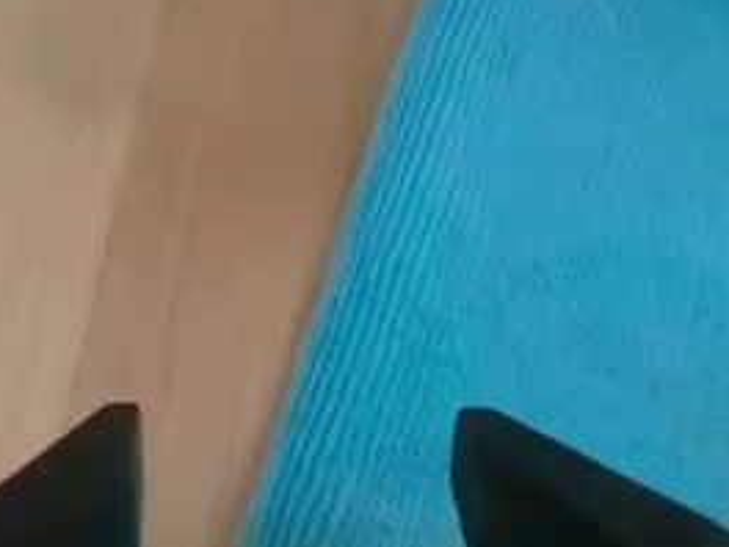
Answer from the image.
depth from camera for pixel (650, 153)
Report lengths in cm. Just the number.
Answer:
19.5
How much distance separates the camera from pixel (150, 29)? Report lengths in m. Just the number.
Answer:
0.185
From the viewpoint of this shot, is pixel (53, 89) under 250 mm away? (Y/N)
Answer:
Y
